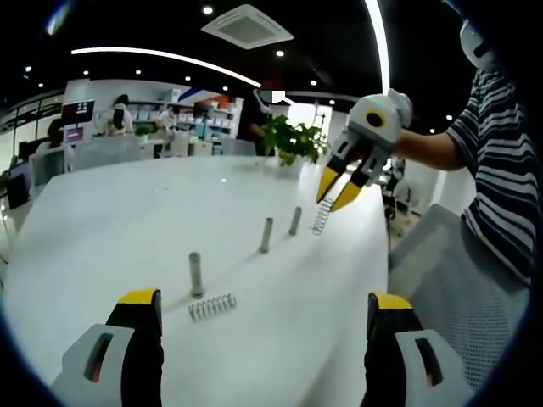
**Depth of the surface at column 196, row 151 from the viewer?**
Approx. 280.3 centimetres.

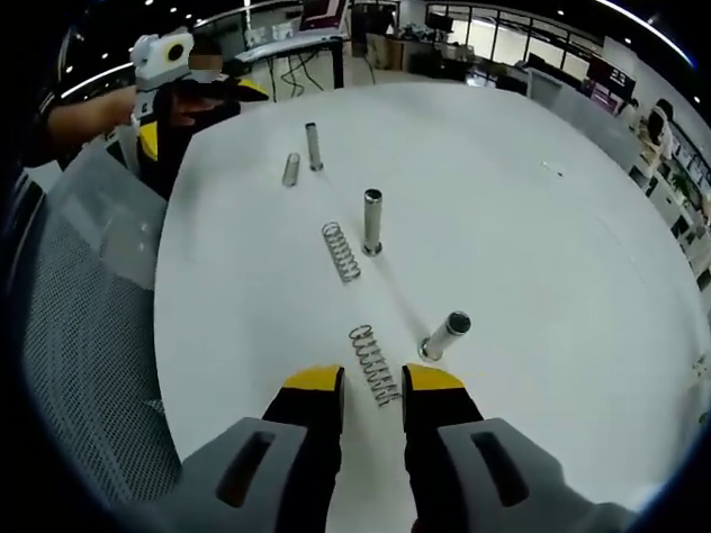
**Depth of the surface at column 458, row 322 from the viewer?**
Approx. 9.8 centimetres.

